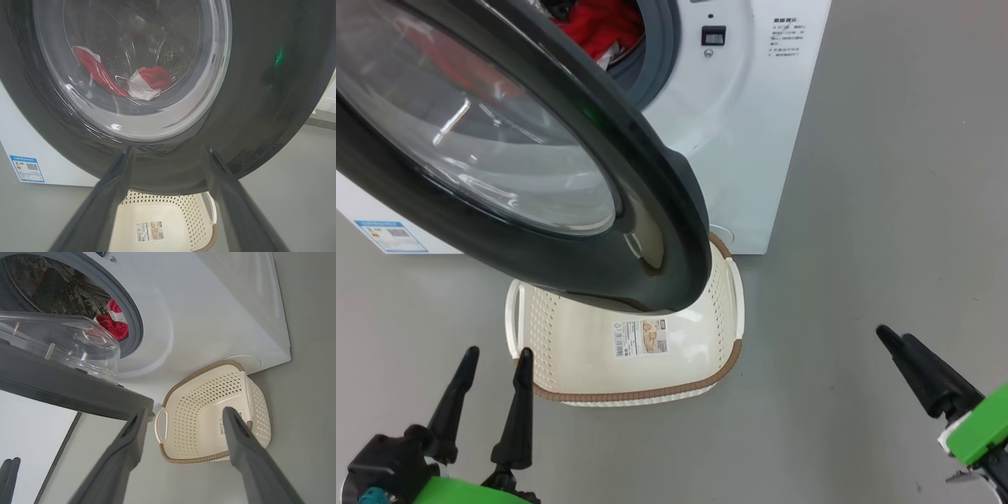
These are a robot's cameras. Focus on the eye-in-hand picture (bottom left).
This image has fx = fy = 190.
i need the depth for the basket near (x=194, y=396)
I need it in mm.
601

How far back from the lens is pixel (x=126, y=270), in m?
0.296

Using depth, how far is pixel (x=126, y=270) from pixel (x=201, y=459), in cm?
39.5

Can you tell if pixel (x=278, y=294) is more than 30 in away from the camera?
no

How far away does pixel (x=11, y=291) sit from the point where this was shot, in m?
0.439

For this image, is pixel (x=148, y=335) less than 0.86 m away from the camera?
yes

